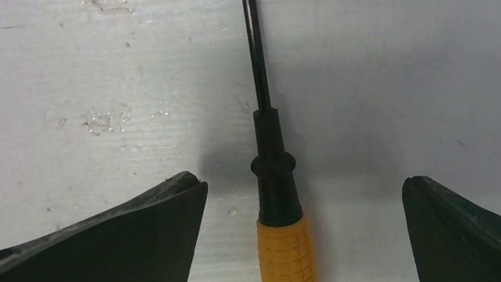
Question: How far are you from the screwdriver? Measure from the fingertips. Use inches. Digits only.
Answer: 1.2

